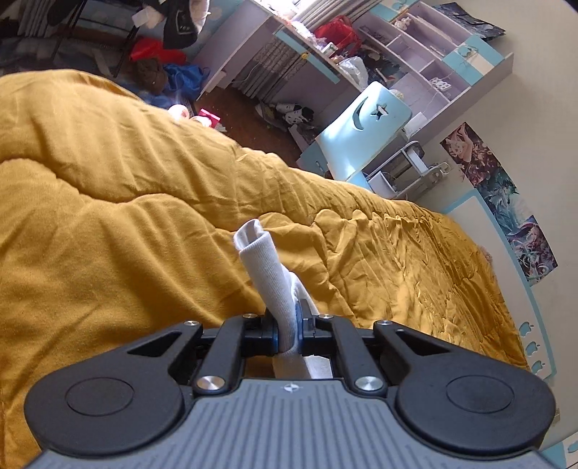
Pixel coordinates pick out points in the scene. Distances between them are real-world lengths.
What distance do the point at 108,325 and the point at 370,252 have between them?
0.389m

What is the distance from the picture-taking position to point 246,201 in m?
0.244

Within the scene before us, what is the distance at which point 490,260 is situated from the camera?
1.412m

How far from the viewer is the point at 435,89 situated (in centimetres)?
145.6

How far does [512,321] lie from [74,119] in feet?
6.109

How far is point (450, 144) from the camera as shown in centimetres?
161.3

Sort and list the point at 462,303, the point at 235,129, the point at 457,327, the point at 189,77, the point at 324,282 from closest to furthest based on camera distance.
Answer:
the point at 324,282 → the point at 457,327 → the point at 462,303 → the point at 189,77 → the point at 235,129

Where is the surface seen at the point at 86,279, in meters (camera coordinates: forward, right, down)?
(0.101, -0.097, 0.018)

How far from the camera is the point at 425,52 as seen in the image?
1.451m

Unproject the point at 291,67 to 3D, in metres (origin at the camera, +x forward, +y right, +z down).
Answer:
(1.931, 0.005, -1.460)

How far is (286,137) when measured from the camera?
2.106 metres

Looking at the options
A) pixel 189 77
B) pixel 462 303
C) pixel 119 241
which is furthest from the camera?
pixel 189 77

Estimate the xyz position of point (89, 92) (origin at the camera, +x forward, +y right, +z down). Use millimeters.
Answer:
(151, -167, -123)

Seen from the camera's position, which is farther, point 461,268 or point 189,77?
point 189,77

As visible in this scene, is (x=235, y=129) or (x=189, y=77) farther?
(x=235, y=129)

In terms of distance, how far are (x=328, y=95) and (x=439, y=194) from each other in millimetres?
1273

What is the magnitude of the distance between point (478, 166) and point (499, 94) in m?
0.635

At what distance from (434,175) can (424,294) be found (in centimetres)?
117.7

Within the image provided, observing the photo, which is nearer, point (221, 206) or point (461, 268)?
point (221, 206)

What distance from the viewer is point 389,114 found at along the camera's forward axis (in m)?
0.879

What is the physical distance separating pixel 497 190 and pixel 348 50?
153.8 cm

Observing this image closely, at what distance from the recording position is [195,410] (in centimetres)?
4.9

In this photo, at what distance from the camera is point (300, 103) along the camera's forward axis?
7.333ft
